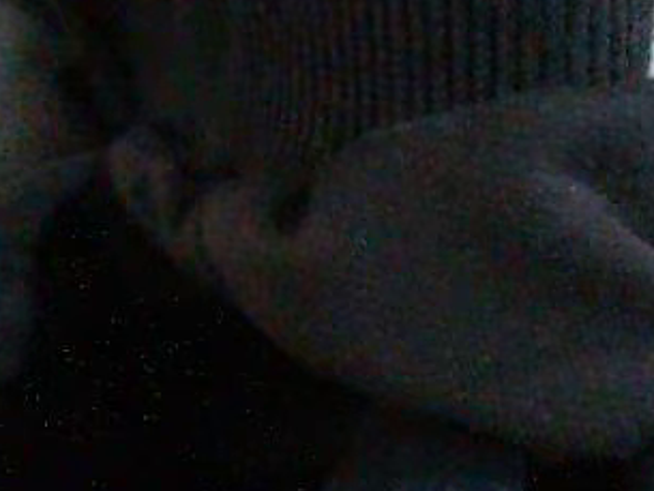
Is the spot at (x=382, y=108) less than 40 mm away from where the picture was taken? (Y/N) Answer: N
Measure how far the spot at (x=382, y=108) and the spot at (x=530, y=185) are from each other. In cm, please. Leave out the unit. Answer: 1.5
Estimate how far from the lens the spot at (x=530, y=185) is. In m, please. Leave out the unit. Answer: 0.061
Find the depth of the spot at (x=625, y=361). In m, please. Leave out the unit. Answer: 0.060
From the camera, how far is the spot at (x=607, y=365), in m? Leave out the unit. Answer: 0.060
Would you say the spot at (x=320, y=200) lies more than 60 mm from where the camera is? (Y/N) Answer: Y
